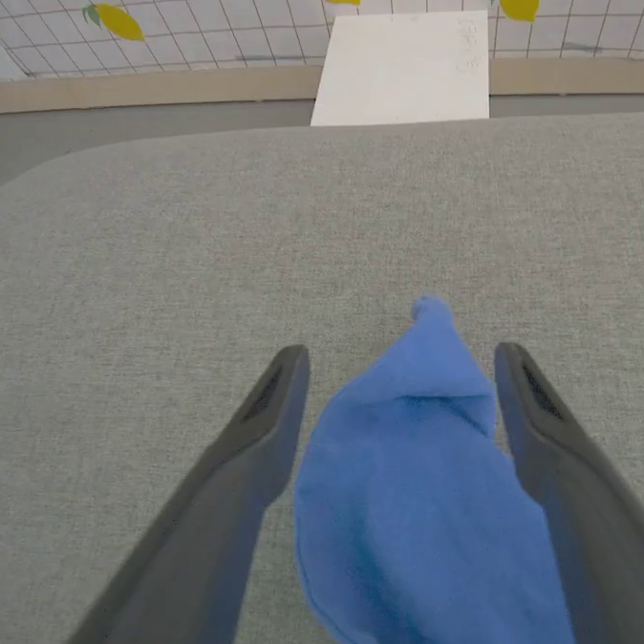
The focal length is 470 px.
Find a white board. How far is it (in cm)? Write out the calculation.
Pixel: (400, 67)
Edge pixels: (322, 71), (488, 65)
Size in the image = √((488 − 322)² + (71 − 65)²) = 166 px
Actual size ≈ 23.0 cm
Distance from the camera = focal length × actual size ÷ size in the image = 470 × 23.0 ÷ 166 = 65.1 cm
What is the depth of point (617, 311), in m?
0.202
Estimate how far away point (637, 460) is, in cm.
17.2
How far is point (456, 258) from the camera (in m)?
0.229
